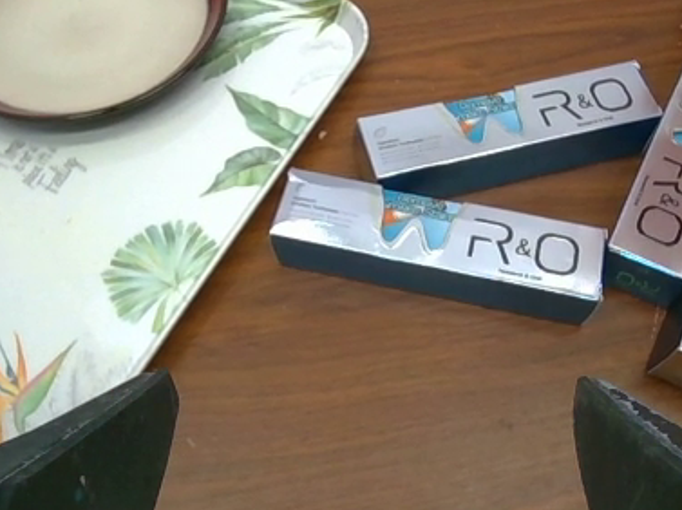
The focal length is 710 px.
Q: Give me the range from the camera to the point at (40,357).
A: It's about 408 mm away.
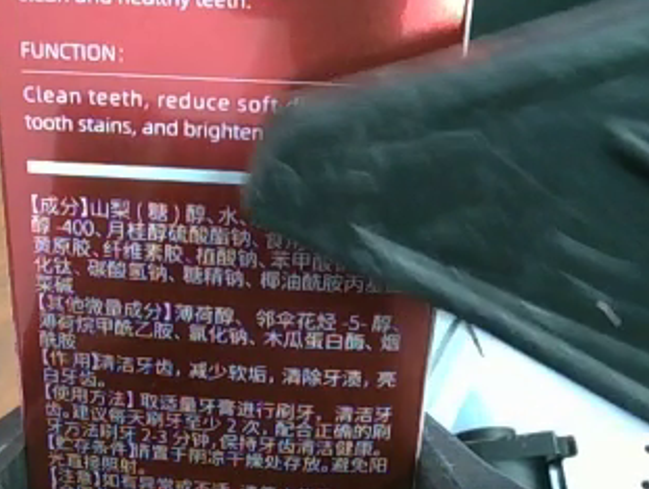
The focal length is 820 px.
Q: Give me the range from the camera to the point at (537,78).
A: It's about 78 mm away.
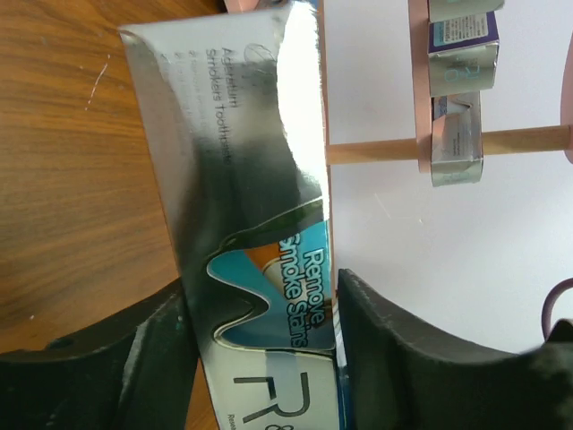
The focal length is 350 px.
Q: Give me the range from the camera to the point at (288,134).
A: It's about 83 mm away.
